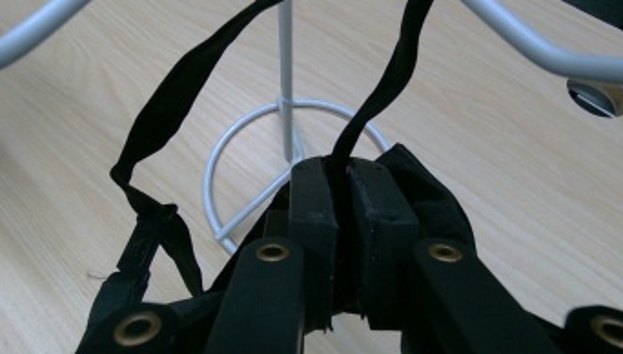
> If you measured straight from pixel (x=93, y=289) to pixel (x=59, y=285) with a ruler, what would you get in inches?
0.9 inches
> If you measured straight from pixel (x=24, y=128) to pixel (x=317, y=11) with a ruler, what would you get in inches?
10.1 inches
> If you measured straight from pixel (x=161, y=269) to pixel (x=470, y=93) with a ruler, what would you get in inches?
10.4 inches
